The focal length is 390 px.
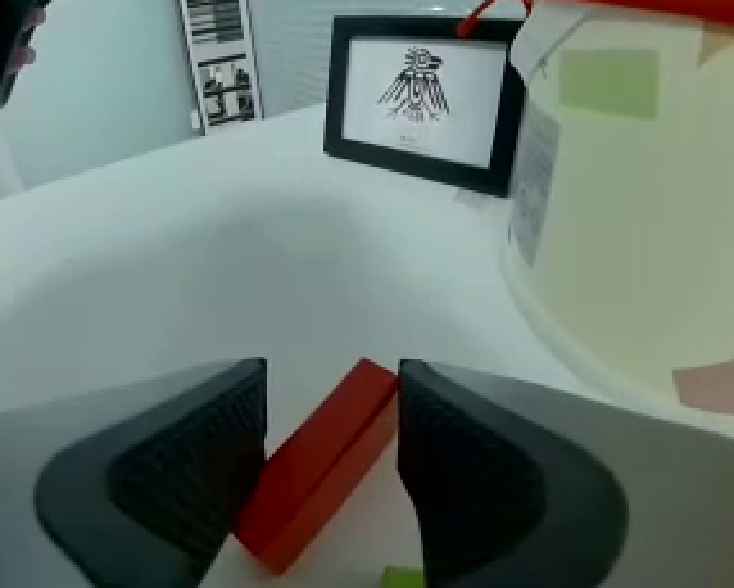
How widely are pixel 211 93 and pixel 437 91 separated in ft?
6.771

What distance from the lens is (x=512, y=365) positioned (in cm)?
14.7

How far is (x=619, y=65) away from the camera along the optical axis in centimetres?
7.9

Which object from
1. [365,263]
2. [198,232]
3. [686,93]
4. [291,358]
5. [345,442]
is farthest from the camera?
[198,232]

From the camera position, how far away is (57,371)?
0.485ft

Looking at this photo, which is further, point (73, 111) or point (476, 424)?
point (73, 111)

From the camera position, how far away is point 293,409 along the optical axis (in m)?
0.140

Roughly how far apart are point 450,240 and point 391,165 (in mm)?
93

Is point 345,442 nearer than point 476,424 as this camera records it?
No

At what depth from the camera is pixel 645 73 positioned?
74 millimetres

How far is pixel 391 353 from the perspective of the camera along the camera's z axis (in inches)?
6.13

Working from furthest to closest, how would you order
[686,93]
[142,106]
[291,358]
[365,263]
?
[142,106] > [365,263] > [291,358] > [686,93]

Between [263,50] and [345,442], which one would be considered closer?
[345,442]

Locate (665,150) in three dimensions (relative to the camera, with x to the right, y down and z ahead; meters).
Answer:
(0.076, -0.031, 0.080)

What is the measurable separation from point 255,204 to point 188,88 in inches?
66.88

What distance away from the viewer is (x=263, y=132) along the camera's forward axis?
1.139 ft

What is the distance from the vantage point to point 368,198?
0.800ft

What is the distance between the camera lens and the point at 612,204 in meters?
0.102

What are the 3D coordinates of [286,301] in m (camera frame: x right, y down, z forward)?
(-0.037, 0.004, 0.179)

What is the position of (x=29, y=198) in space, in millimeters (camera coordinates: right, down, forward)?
(-290, -63, 258)

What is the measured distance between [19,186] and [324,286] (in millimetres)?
1912

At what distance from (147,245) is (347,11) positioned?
52.2 cm

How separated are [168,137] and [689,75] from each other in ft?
6.391
